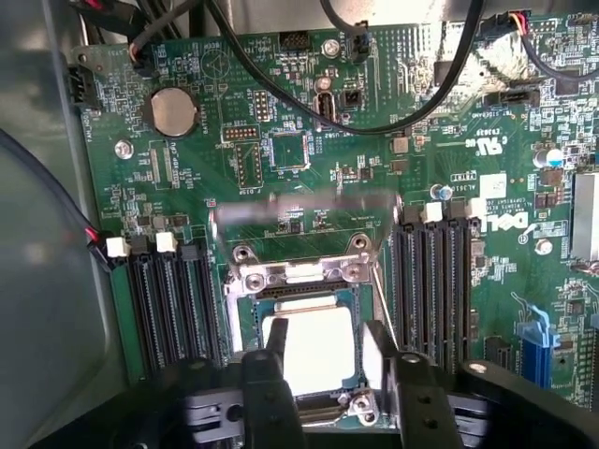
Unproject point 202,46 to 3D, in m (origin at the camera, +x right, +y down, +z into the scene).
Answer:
(-0.041, -0.078, 0.156)

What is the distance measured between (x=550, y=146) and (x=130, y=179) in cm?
19.6

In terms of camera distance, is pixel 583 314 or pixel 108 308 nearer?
pixel 108 308

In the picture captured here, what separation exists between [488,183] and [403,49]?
0.07 metres

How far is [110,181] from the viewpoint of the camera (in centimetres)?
16.4

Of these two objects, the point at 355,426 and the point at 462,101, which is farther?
the point at 355,426

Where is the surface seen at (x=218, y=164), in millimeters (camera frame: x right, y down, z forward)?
(-36, -29, 165)

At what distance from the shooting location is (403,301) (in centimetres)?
18.1

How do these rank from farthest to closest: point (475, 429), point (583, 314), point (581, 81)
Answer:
point (583, 314) > point (581, 81) > point (475, 429)

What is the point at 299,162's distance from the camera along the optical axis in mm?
167

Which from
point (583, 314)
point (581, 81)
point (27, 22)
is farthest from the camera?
point (583, 314)

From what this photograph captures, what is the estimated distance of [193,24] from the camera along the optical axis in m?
0.16

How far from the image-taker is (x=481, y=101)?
16.8 centimetres

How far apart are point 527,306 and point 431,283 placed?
0.182 ft

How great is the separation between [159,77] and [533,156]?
17.6 centimetres

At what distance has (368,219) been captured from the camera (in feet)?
0.57

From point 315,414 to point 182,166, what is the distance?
138 millimetres

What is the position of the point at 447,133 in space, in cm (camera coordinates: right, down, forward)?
(6.9, -4.4, 16.9)

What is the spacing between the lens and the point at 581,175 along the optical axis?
0.571 feet

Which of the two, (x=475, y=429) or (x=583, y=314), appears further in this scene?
(x=583, y=314)

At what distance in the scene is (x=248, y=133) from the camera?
164 millimetres

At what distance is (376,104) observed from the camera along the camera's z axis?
0.17 meters

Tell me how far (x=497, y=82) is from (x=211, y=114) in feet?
0.43
